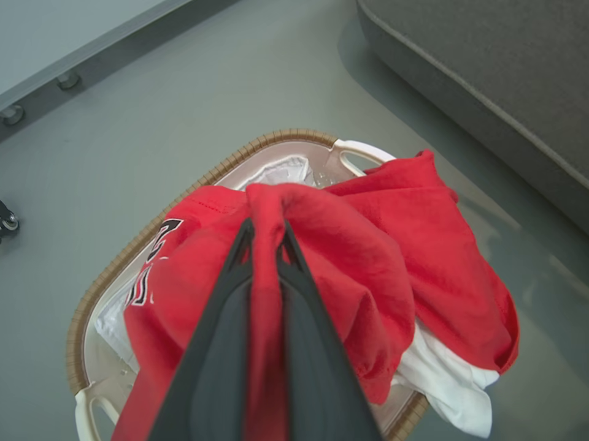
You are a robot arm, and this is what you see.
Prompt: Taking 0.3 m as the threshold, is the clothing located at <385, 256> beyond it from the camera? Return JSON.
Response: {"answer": false}

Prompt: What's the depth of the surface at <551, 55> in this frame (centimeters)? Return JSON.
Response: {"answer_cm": 27.3}

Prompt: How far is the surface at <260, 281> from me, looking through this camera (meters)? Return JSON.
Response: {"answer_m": 0.074}

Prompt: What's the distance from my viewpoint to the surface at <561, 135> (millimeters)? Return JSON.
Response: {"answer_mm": 313}

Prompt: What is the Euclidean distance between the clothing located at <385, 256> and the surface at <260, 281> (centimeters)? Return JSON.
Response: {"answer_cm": 6.9}

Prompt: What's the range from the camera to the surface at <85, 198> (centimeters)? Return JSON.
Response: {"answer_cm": 39.8}

